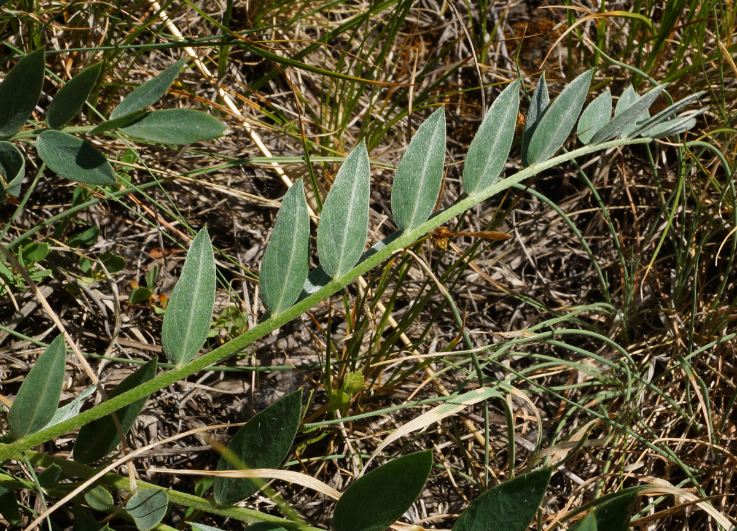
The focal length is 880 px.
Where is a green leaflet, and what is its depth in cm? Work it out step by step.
Location: (346, 215)
Opposite edges: (332, 277), (362, 140)
Size in pixels = √((362 - 332)² + (277 - 140)²) = 140 px
True size ≈ 2.4 cm
Depth = focal length · true size / size in pixels = 880 · 2.4 / 140 = 15.1 cm
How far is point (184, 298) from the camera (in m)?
0.146
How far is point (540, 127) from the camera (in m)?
0.158
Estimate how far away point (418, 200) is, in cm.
15.1
